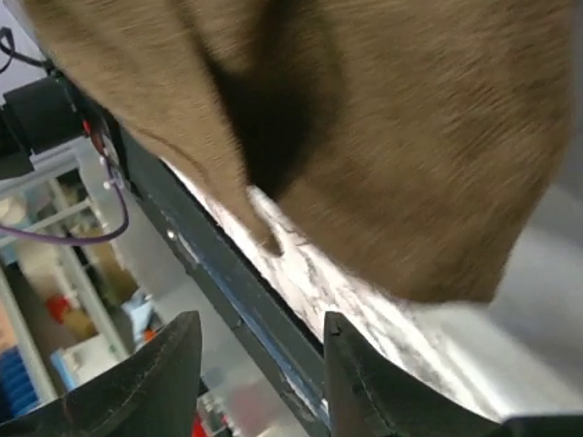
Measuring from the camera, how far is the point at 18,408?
2.206m

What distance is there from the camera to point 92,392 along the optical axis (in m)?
0.089

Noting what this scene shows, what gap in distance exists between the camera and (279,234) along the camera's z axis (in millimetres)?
245

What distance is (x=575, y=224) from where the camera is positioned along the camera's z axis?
0.103 m

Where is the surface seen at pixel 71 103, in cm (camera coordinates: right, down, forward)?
(-20.6, -10.7, 51.0)

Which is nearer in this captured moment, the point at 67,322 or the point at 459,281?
the point at 459,281

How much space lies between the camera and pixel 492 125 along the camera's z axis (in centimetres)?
8.2

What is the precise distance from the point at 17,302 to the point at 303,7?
2806mm

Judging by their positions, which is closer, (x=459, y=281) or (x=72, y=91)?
(x=459, y=281)

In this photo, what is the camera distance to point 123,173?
50.4cm

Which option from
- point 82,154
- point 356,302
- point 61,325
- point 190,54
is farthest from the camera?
point 61,325

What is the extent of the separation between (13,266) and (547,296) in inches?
117.08

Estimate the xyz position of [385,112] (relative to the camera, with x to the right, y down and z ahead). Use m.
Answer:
(0.017, -0.019, 0.101)

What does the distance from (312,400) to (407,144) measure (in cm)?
26.4

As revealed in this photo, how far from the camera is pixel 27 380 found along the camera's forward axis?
7.452ft

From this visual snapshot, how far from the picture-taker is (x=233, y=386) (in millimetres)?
588

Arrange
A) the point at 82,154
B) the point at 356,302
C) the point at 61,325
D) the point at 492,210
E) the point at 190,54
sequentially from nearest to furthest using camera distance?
the point at 492,210 < the point at 190,54 < the point at 356,302 < the point at 82,154 < the point at 61,325

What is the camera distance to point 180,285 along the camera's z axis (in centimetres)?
55.6

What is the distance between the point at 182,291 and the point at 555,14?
0.529m

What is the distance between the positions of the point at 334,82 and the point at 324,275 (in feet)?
0.402

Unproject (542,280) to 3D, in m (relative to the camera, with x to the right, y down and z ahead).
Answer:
(0.054, 0.013, 0.117)

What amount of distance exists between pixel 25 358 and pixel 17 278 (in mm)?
526

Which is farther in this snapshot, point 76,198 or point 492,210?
point 76,198
